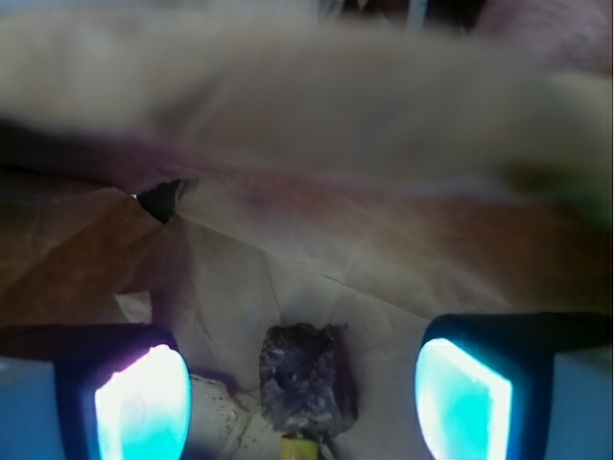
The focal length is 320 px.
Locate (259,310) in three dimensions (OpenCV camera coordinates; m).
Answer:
(-0.013, 0.031, 0.131)

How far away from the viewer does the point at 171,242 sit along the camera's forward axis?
0.468 ft

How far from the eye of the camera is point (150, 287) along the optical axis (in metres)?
0.136

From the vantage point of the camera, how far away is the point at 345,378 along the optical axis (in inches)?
4.64

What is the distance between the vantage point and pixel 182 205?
14.4 centimetres

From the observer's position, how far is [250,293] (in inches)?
5.27

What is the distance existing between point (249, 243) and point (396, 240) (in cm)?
6.2

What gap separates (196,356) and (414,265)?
94mm

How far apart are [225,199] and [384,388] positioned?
99 millimetres

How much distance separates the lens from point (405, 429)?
10.8cm

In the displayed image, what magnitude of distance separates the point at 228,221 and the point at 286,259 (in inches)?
1.21

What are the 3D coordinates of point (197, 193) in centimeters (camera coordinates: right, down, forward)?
(-4.2, -1.9, 14.2)

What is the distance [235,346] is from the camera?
5.02 inches

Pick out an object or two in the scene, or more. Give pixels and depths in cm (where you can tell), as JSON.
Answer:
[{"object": "rope", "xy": [299, 448]}, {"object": "rock", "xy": [302, 378], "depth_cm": 9.8}]

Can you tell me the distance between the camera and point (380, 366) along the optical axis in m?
0.117
